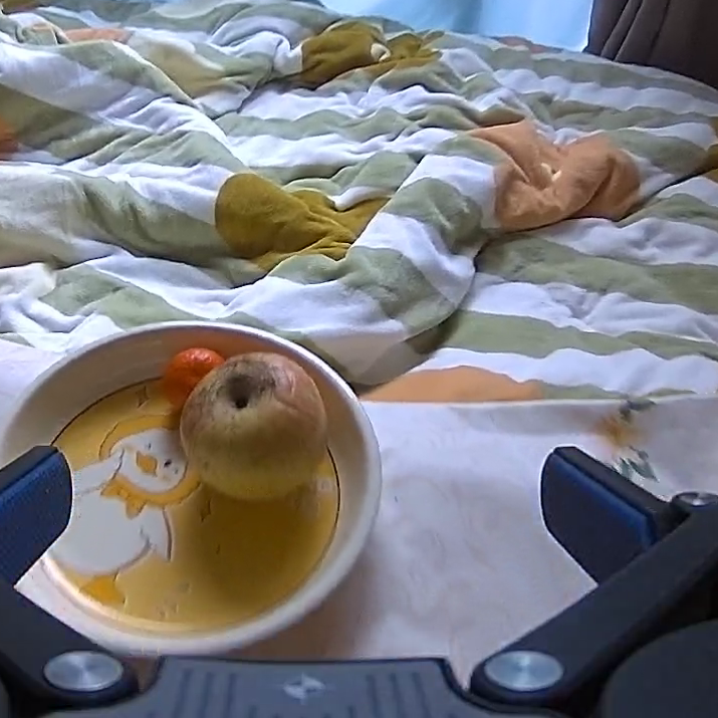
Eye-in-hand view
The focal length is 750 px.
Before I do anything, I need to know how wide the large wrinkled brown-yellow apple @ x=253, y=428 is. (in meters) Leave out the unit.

0.068

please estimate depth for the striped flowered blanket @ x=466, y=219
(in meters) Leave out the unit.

0.785

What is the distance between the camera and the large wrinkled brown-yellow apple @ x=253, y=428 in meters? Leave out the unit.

0.328

